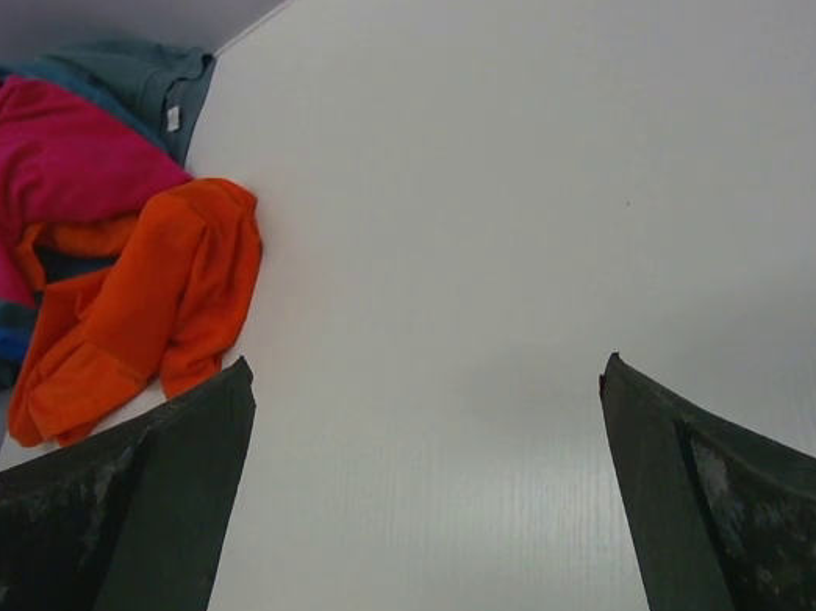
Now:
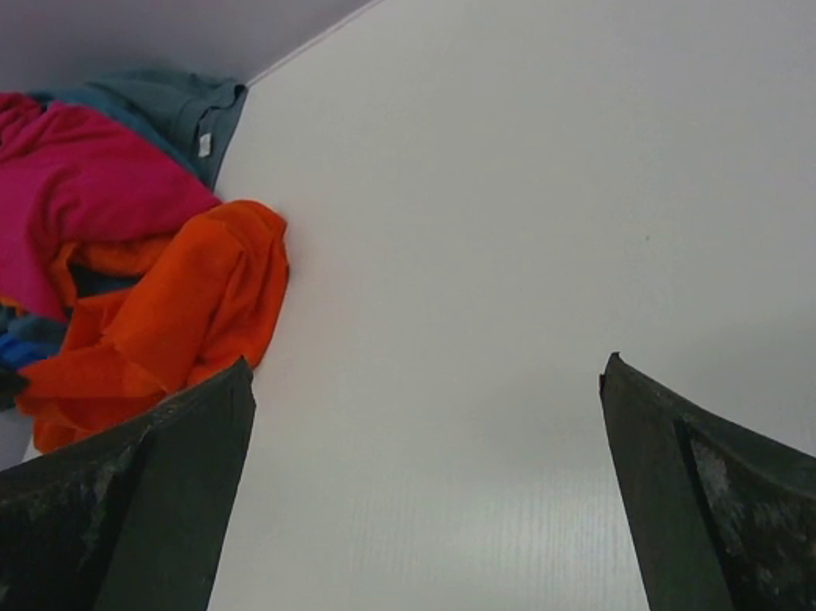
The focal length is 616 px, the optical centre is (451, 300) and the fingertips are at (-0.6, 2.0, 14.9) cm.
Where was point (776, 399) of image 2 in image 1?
[762, 368]
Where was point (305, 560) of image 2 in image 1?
[292, 547]
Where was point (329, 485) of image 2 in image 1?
[312, 469]
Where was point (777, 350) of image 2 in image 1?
[764, 318]
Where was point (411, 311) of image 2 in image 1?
[388, 287]
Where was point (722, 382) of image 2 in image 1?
[709, 352]
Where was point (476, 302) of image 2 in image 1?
[455, 276]
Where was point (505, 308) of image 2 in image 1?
[486, 282]
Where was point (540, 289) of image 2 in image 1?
[522, 262]
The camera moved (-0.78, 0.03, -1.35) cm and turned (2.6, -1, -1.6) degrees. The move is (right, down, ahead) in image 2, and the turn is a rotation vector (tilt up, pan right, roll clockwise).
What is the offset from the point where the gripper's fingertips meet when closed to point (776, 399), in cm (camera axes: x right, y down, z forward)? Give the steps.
In image 1: (762, 368)
Lens distortion: small
With the camera's turn undone = (762, 368) rotated by (-2.6, 1, 1.6) degrees = (775, 406)
Shift in y = 406 - 399 = 7 px, too small to triangulate
Depth by eye ~ 24.1 cm
Right of the camera = (x - centre x) * depth / focal length = (776 - 451) * 24.1 / 616 = 12.7 cm
Down from the camera = (y - centre y) * depth / focal length = (399 - 300) * 24.1 / 616 = 3.9 cm
From the fingertips = (right, down, depth) - fingertips = (12.7, 3.9, 24.1) - (-0.6, 2.0, 14.9) = (13.3, 1.9, 9.2) cm
Would the fingertips close on that exact spot? no
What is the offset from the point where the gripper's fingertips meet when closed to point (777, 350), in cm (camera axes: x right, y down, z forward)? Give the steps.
In image 1: (764, 318)
Lens distortion: small
With the camera's turn undone = (764, 318) rotated by (-2.6, 1, 1.6) degrees = (777, 355)
Shift in y = 355 - 350 = 5 px, too small to triangulate
Depth by eye ~ 24.8 cm
Right of the camera ~ 13.3 cm
Down from the camera ~ 2.1 cm
From the fingertips = (right, down, depth) - fingertips = (13.3, 2.1, 24.8) - (-0.6, 2.0, 14.9) = (13.9, 0.1, 9.9) cm
Would the fingertips close on that exact spot? no
